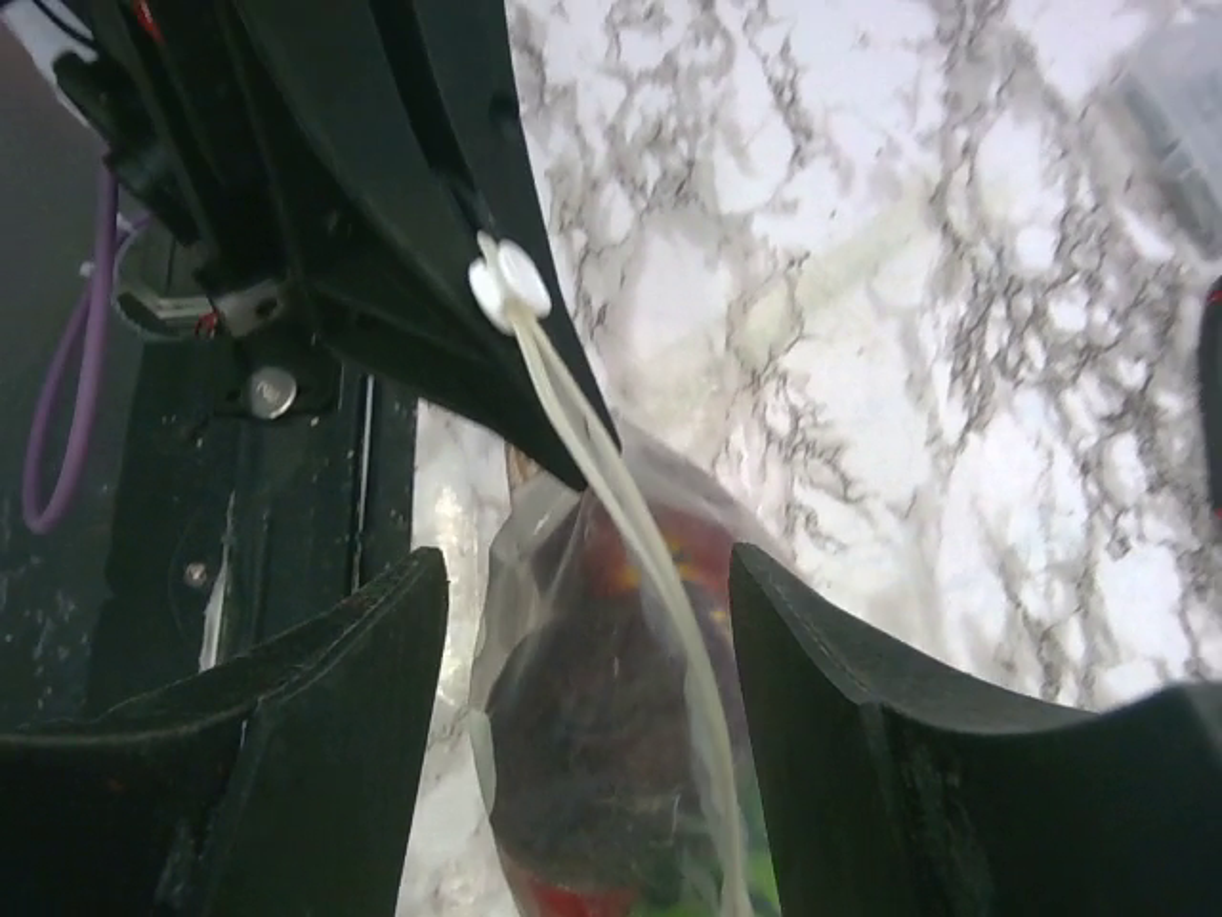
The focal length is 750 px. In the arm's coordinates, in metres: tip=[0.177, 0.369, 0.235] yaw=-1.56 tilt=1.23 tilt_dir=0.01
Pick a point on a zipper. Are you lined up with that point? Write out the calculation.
Zipper: at (631, 518)
Where the gripper would land if lowered vertically: (609, 667)
Error right in the image ≈ 0.010 m
Error up in the image ≈ 0.012 m
Image right, in the arm's axes = (cos(yaw), sin(yaw)) = (cos(-1.56), sin(-1.56)) = (0.011, -1.000)
Image up, in the arm's axes = (-sin(yaw), cos(yaw)) = (1.000, 0.011)
Move = error right × image right + error up × image up = 0.010 × (0.011, -1.000) + 0.012 × (1.000, 0.011) = (0.012, -0.010) m
Target = tip + move = (0.177, 0.369) + (0.012, -0.010) = (0.189, 0.359) m
Length of the move = √(0.012² + (-0.010)²) = 0.016 m
Lined up (within 0.02 m)? 0.016 < 0.02, so yes
